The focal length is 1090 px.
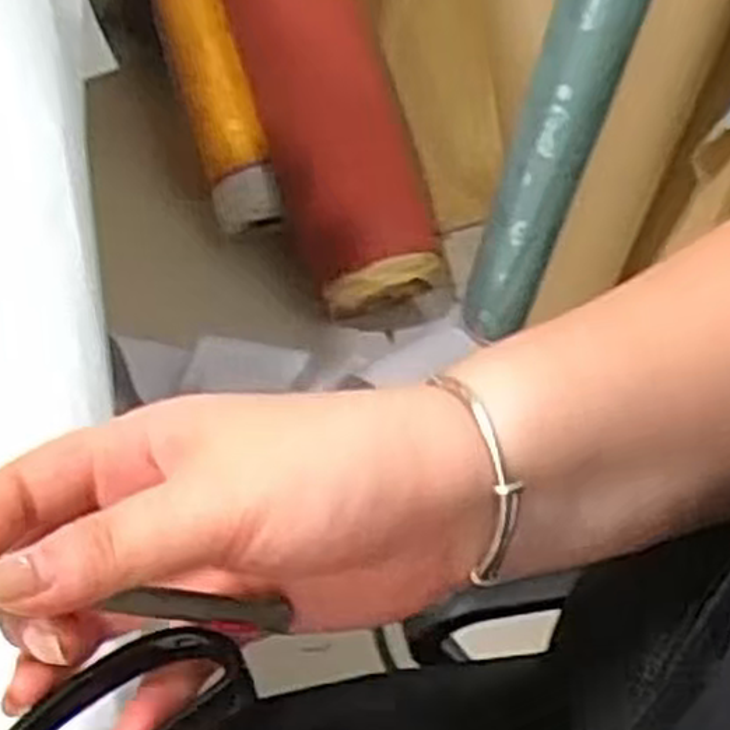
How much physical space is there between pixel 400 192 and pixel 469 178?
0.106 metres

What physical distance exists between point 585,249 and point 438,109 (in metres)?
0.401

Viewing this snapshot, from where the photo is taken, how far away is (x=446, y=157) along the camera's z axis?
155.7 centimetres

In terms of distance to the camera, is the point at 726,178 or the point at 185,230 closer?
the point at 726,178

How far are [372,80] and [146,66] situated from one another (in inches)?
11.86

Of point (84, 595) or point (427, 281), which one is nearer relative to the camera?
point (84, 595)

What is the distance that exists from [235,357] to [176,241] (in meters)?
0.207

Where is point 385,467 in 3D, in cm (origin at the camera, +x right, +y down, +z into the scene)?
(0.5, 2.8, 29.3)

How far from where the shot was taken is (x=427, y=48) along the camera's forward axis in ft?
4.957

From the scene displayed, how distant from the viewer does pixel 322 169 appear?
4.885ft

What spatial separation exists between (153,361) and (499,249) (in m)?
0.440

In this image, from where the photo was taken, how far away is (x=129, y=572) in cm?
27.0

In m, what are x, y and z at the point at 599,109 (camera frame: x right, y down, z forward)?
(0.242, -0.262, 1.187)

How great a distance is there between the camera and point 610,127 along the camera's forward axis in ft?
3.711

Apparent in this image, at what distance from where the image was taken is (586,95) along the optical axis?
3.840 ft

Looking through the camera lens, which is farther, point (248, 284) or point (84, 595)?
point (248, 284)

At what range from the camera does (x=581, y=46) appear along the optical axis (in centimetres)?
113.5

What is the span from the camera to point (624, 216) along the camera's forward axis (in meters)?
1.207

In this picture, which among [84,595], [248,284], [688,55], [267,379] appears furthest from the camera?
[248,284]

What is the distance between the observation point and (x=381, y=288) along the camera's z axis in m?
1.348

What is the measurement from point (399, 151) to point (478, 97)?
0.487 feet

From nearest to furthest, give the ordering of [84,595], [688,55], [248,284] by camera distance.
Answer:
[84,595] < [688,55] < [248,284]

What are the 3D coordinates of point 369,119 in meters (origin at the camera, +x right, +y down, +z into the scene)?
(0.004, -0.315, 1.461)
